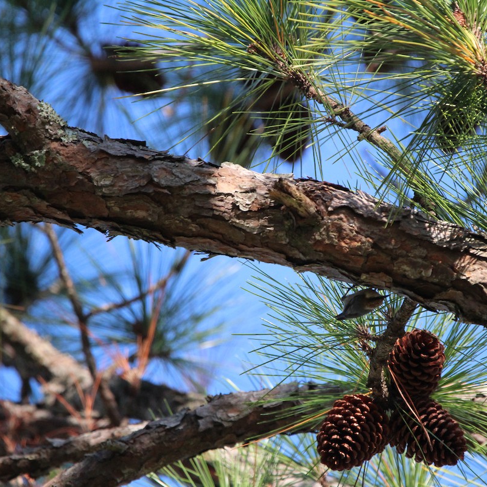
The pine cone seen at column 352, row 432 has a width of 6.9 cm.
Measured across, the open pine cone seen at column 428, row 435 comes to 6.6 cm.
The z-distance from the camera to the pine cone seen at column 352, row 432 is 104.5 cm.
